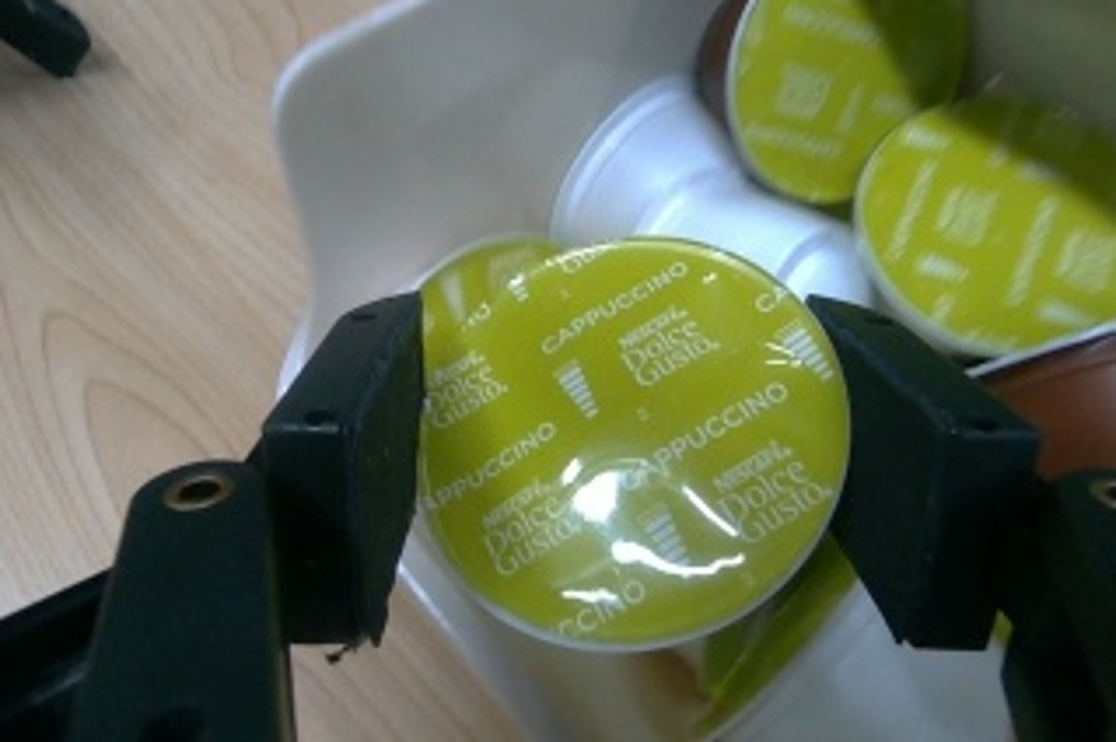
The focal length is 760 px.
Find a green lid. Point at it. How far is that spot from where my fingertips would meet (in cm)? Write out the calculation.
Where the fingertips would meet: at (594, 365), depth: about 11.2 cm
Green lid: at (634, 425), depth: about 8.2 cm
Forward = object depth - fingertip depth = 8.2 - 11.2 = -3.0 cm
Right of the fingertips: about 0.2 cm
Down from the fingertips: about 0.5 cm
Distance = sqrt(forward^2 + right^2 + down^2) = sqrt((-3.0)^2 + 0.2^2 + 0.5^2) = 3.0 cm
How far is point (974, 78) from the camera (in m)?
0.16
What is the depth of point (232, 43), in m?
0.28
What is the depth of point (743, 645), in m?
0.12
